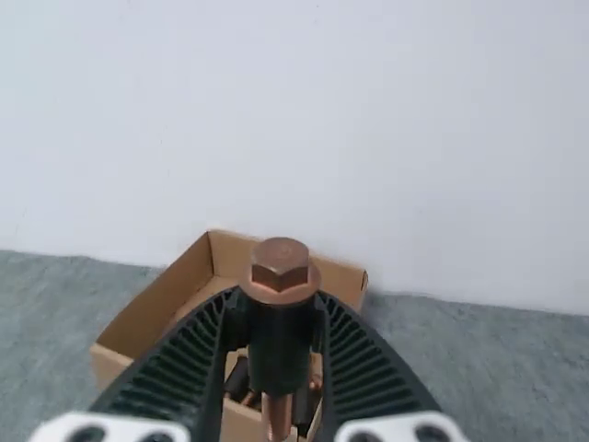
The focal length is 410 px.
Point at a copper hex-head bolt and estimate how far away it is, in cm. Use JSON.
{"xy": [282, 276], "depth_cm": 10.8}
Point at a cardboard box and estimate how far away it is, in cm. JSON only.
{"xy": [209, 267], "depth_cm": 49.1}
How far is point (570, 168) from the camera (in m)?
0.389
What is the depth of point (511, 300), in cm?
48.3
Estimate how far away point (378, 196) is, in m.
0.432
